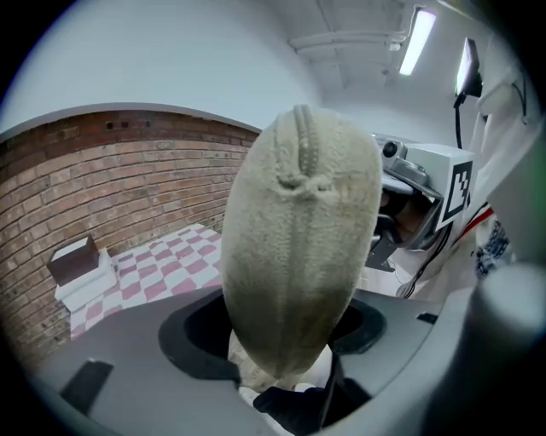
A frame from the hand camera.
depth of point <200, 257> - 51.1 cm.
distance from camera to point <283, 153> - 5.4 cm.
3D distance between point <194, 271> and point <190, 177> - 57.3 cm.
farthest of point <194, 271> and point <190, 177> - Point <190, 177>.
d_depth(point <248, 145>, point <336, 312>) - 97.0 cm.
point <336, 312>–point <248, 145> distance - 123.7 cm.
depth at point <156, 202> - 55.7 cm.
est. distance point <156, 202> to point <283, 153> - 81.6 cm.
